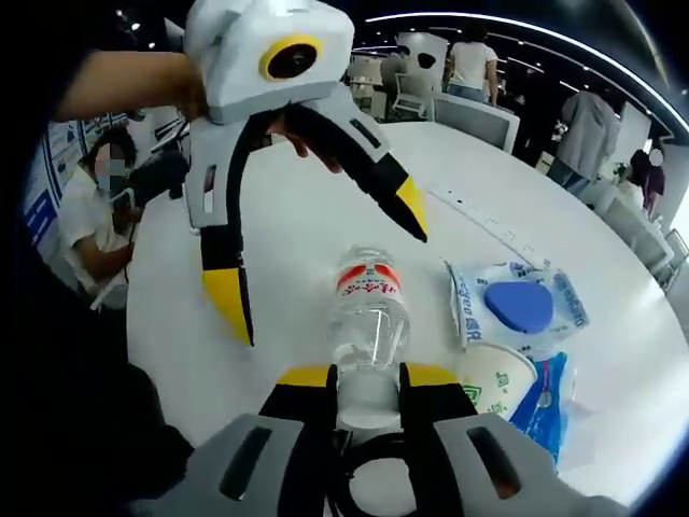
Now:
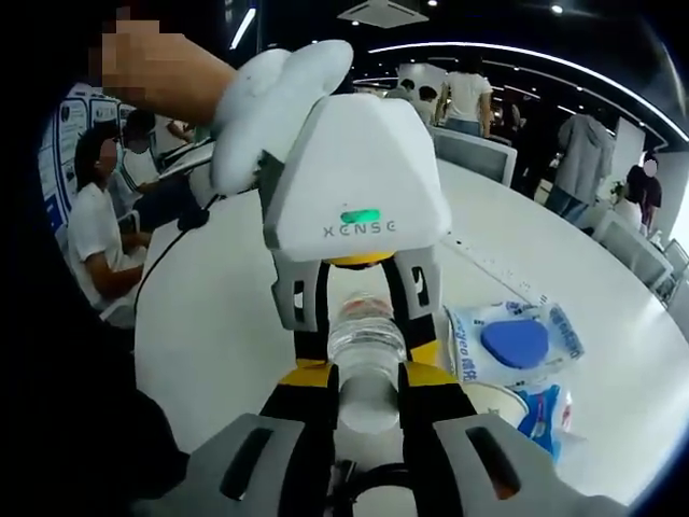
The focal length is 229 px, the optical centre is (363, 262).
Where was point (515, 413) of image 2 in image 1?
[523, 378]
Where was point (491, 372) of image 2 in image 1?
[496, 334]
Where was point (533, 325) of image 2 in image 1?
[537, 289]
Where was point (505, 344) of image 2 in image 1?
[509, 305]
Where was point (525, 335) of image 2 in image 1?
[530, 298]
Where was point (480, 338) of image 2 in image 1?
[484, 298]
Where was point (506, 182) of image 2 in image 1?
[507, 149]
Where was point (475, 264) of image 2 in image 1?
[476, 223]
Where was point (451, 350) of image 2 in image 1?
[454, 308]
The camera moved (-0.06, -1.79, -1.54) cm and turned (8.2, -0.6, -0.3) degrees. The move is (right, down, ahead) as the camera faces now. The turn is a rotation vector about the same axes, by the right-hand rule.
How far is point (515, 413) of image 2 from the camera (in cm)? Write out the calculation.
In image 1: (523, 378)
Lens distortion: too large to triangulate
Depth ≈ 12.7 cm
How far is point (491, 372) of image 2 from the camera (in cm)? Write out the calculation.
In image 1: (496, 334)
Lens distortion: too large to triangulate
Depth ≈ 21.1 cm
